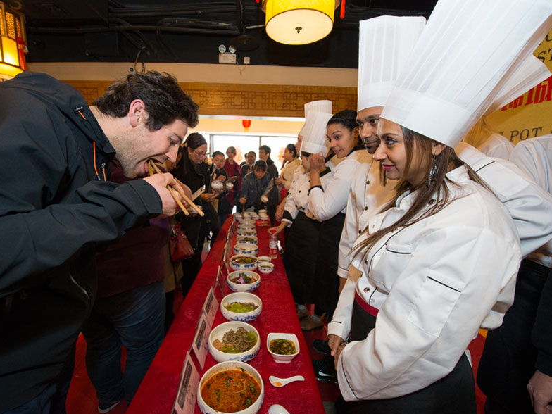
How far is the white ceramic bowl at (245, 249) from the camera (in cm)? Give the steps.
Edge pixels: (233, 248), (258, 249)
Physical size ≈ 22.1 cm
Size in pixels = √((258 − 233)² + (249 − 248)²) = 25 px
Focal length ≈ 260 px
Depth = focal length × physical size / size in pixels = 260 × 22.1 / 25 = 229.8 cm
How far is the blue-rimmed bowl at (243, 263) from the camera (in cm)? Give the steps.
Edge pixels: (229, 262), (257, 262)
Physical size ≈ 20.3 cm
Size in pixels = 257 − 229 = 28 px
Depth = focal length × physical size / size in pixels = 260 × 20.3 / 28 = 188.5 cm
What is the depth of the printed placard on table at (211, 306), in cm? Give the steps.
Edge pixels: (211, 286), (211, 325)
Physical size ≈ 18.3 cm
Size in pixels = 325 − 286 = 39 px
Depth = focal length × physical size / size in pixels = 260 × 18.3 / 39 = 122.0 cm
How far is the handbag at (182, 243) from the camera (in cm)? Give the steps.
Edge pixels: (177, 224), (177, 262)
Physical size ≈ 29.9 cm
Size in pixels = 262 − 224 = 38 px
Depth = focal length × physical size / size in pixels = 260 × 29.9 / 38 = 204.6 cm
